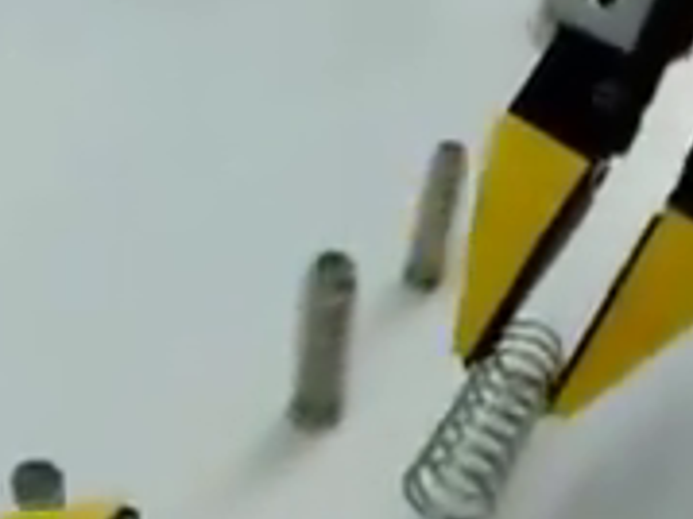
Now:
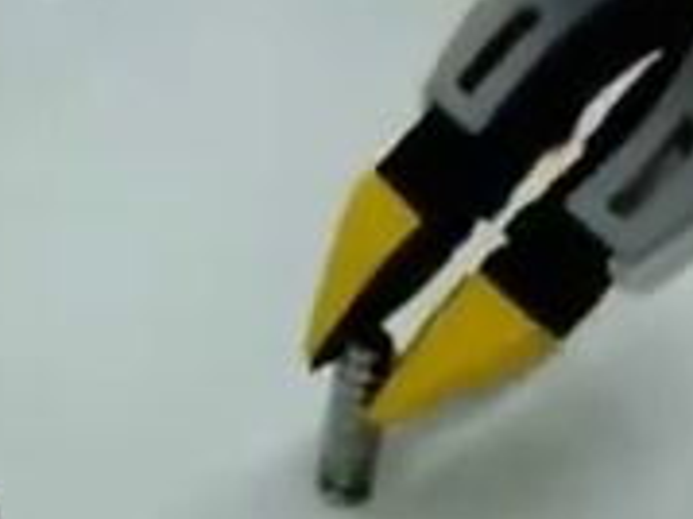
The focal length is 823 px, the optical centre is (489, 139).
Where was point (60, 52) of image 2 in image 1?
out of view
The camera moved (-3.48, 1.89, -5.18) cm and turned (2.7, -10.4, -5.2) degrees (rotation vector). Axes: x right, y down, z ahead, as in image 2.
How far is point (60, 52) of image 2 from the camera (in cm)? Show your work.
In image 1: out of view, so can't triangulate
Estimated depth: about 42.7 cm
